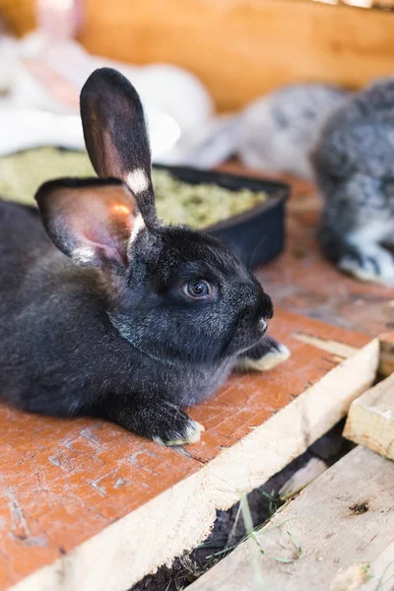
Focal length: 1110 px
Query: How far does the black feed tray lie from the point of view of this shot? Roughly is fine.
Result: Roughly 114 cm.
